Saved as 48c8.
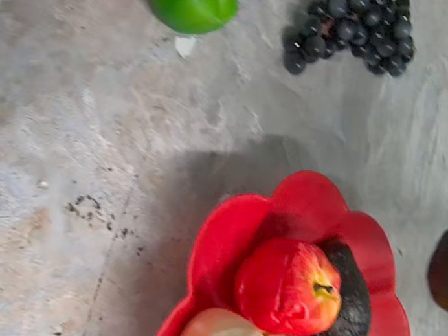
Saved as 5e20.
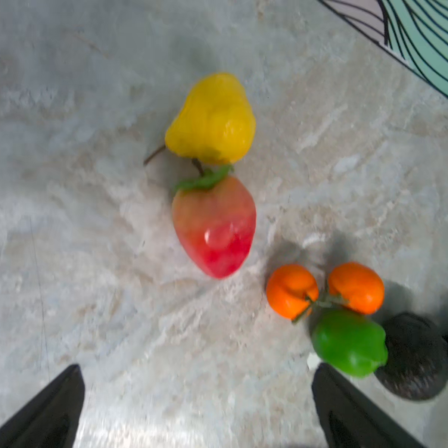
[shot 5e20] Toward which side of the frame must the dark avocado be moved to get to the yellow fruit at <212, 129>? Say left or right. Left.
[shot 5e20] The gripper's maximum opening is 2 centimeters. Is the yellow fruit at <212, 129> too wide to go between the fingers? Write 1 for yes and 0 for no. 1
